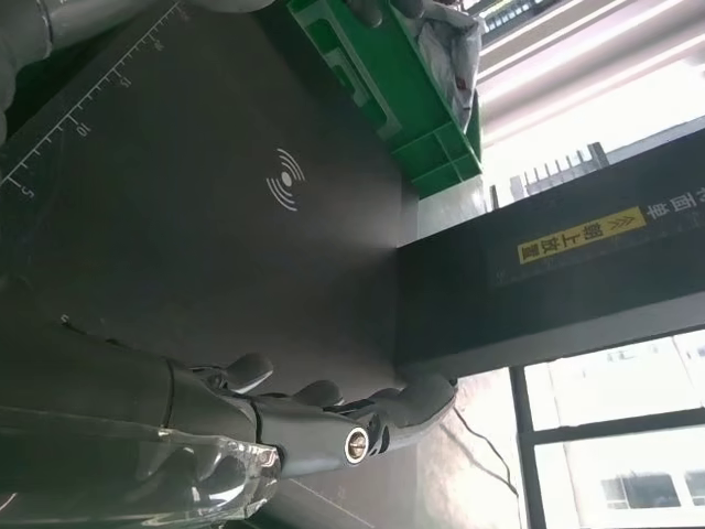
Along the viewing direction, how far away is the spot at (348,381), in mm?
Around 345 mm
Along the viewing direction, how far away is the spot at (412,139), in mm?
Around 580 mm
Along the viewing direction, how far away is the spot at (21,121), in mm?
Around 200 mm
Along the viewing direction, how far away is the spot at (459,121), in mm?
Around 570 mm
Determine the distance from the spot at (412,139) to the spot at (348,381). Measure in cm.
Around 34.2 cm
